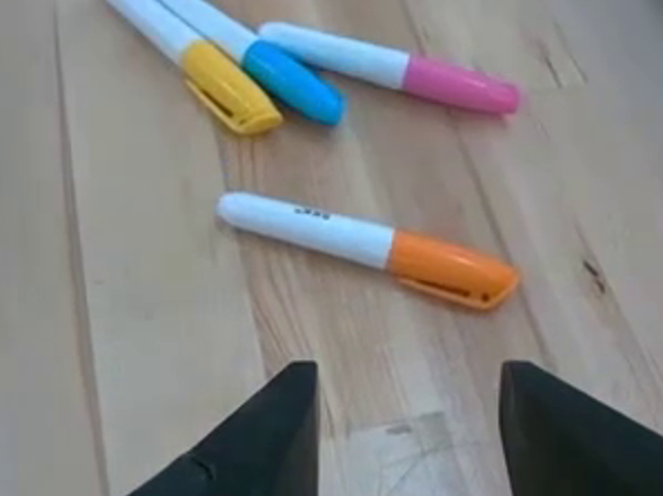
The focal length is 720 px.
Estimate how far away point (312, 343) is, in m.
0.199
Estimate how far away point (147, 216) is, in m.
0.212
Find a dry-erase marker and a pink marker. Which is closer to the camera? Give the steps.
Dry-erase marker: pixel (439, 268), depth: about 20.2 cm
Pink marker: pixel (450, 83), depth: about 23.3 cm
Compare the depths: 20.2 < 23.3
Closer to the camera: dry-erase marker
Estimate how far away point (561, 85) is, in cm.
25.1
